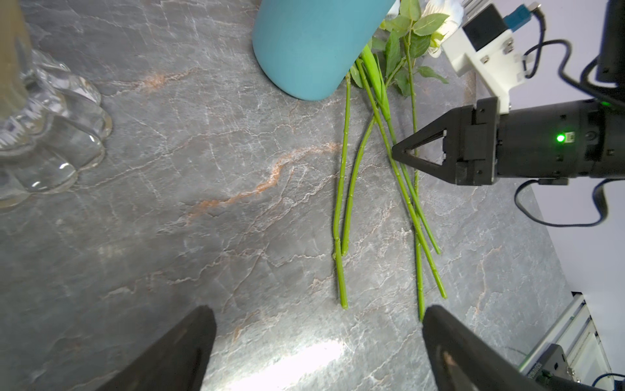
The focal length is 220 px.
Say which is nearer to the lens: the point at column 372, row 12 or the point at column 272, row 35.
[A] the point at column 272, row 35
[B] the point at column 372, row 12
B
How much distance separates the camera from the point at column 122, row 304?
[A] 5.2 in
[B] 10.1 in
A
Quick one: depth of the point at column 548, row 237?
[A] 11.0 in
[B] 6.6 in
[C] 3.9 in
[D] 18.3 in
D
